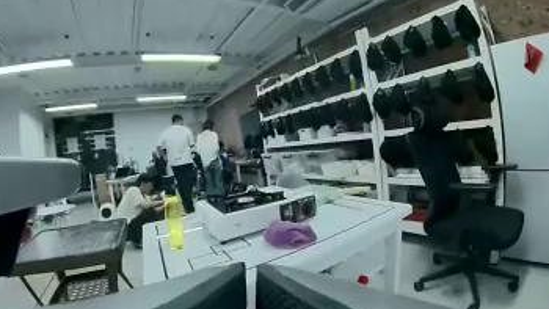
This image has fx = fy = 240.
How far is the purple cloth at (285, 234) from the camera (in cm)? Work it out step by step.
Physical size ≈ 12.8 cm
Opposite edges: (264, 234), (314, 234)
Size in the image = 314 - 264 = 50 px
Distance from the camera = focal length × physical size / size in the image = 240 × 12.8 / 50 = 61.4 cm
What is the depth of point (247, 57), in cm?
479.0
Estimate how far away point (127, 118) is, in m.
4.896
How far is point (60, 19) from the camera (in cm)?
231.1
